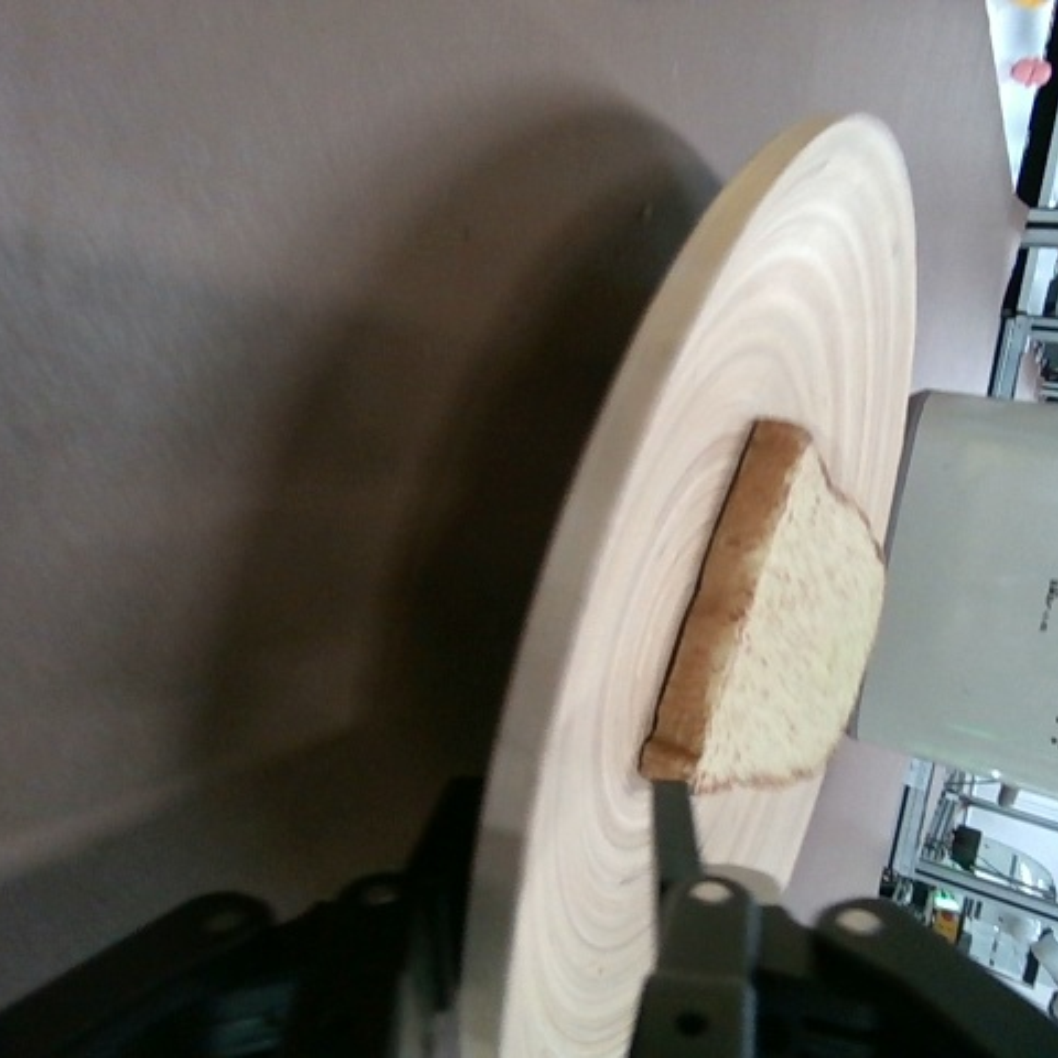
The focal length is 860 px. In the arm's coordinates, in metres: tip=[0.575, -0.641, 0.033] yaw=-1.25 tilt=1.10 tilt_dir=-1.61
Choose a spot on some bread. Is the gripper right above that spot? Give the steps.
Bread: pixel (770, 662)
Going straight down, the gripper lands at: (548, 853)
Offset right in the picture ≈ 0.106 m
Offset up in the picture ≈ -0.013 m (measured in the arm's xy plane; from this camera angle, the point appears above the landing spot)
Picture right, in the arm's axes = (cos(yaw), sin(yaw)) = (cos(-1.25), sin(-1.25)) = (0.315, -0.949)
Picture up, in the arm's axes = (-sin(yaw), cos(yaw)) = (0.949, 0.315)
Move = offset right × picture right + offset up × picture up = 0.106 × (0.315, -0.949) + (-0.013) × (0.949, 0.315) = (0.021, -0.105) m
New position = tip + move = (0.575, -0.641) + (0.021, -0.105) = (0.596, -0.746) m
Distance to move = √(0.021² + (-0.105)²) = 0.107 m
Lined up (within 0.02 m)? 0.107 ≥ 0.02, so no
